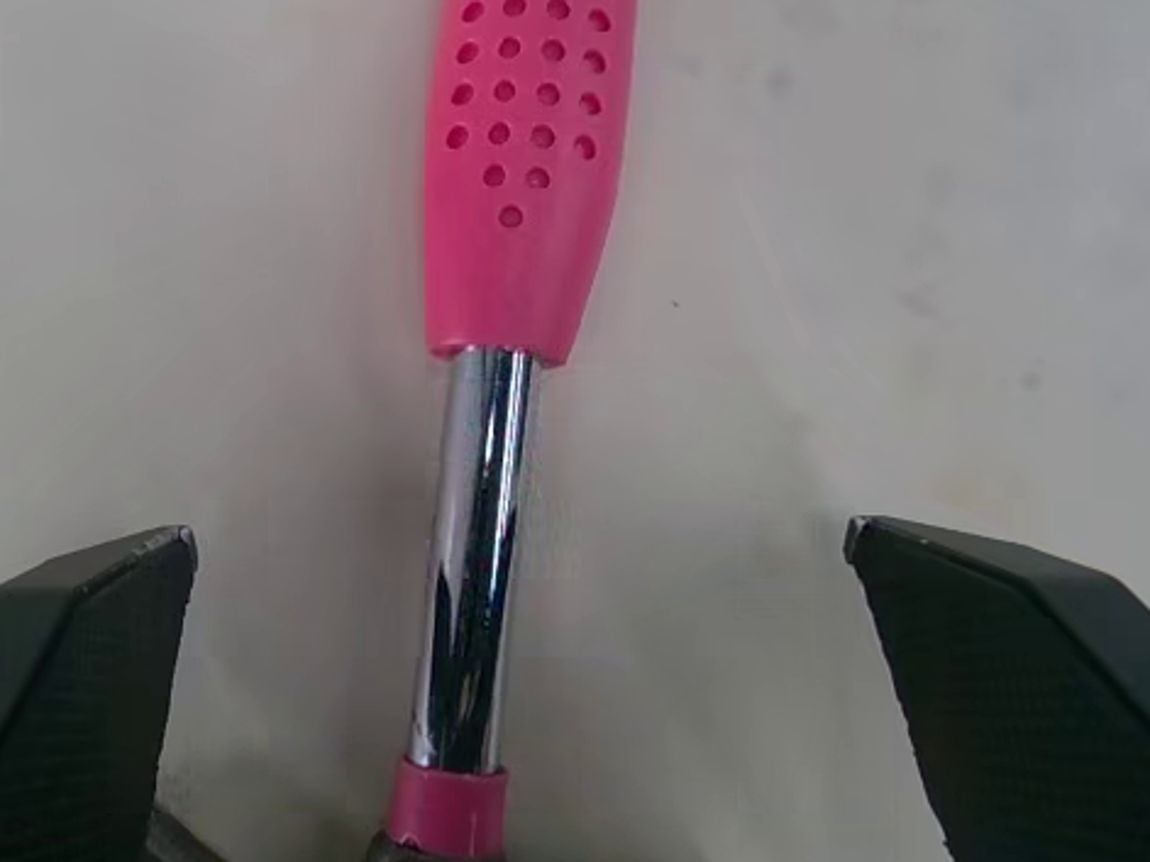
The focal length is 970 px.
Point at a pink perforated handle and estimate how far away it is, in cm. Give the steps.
Pixel: (531, 96)
Edge pixels: (433, 105), (623, 122)
Size in pixels = √((623 − 433)² + (122 − 105)²) = 191 px
Actual size ≈ 2.1 cm
Depth = focal length × actual size / size in pixels = 970 × 2.1 / 191 = 10.7 cm
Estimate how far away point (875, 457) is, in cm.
10.9
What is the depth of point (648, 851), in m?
0.10
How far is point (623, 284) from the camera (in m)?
0.11
